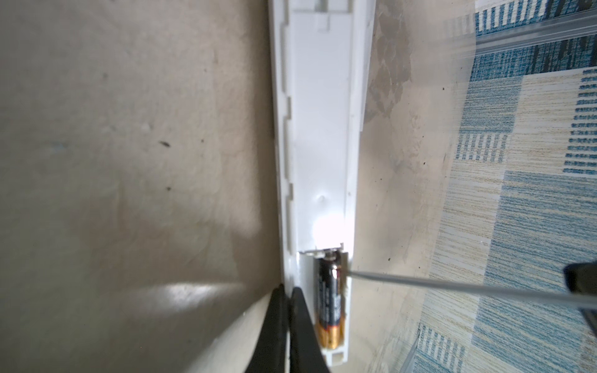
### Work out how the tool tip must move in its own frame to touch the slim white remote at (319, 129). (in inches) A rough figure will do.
1 in to the right, 3 in up, 1 in forward

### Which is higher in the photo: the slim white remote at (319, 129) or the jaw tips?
the slim white remote at (319, 129)

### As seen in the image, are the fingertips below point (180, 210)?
yes

